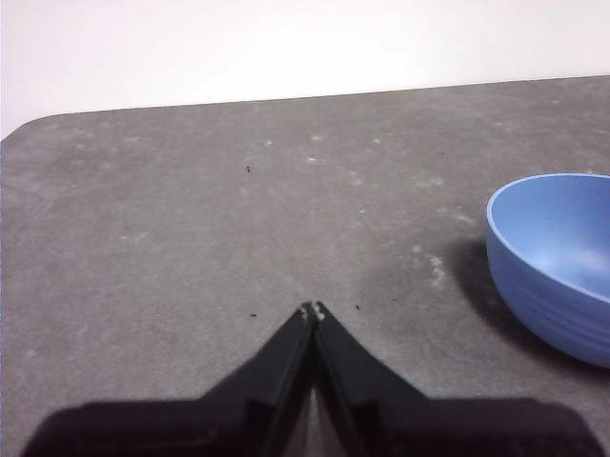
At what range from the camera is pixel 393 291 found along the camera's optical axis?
32.5 centimetres

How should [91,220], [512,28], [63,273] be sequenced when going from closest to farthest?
1. [63,273]
2. [91,220]
3. [512,28]

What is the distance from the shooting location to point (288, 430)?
0.291ft

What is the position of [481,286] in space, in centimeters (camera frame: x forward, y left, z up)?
(32.8, -12.8, -4.3)

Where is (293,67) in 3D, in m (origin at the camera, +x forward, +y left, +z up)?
(0.747, 0.033, 0.279)

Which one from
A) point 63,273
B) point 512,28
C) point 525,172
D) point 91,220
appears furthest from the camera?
point 512,28

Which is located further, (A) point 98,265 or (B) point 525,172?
(B) point 525,172

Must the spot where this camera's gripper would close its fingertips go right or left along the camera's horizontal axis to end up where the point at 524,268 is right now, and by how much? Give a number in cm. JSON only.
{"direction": "right", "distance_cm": 11.2}

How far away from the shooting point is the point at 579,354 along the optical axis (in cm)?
23.6

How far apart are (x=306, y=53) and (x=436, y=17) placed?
0.228 m

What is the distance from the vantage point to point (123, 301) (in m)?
0.325

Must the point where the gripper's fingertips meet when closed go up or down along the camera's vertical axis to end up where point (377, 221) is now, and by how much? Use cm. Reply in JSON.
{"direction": "up", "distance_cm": 3.4}

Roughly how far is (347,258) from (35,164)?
441mm

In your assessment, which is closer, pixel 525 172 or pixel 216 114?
pixel 525 172

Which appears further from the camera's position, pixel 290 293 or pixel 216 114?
pixel 216 114

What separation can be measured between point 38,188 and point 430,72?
0.646m

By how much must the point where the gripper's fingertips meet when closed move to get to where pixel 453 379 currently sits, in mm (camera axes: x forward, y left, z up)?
(125, -83, -62)

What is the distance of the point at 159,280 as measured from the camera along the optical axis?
1.129ft

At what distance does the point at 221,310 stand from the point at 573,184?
0.270m

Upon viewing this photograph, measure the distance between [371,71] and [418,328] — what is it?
59.3 cm

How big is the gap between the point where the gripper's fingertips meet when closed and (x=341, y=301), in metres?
0.188

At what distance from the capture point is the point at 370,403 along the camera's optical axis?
0.201 ft

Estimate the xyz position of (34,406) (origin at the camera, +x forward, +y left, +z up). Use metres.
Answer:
(0.250, 0.160, -0.102)

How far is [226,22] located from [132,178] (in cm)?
33.8

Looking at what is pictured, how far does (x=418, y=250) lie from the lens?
1.210ft

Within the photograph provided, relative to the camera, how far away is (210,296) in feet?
1.072

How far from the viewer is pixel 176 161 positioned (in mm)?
550
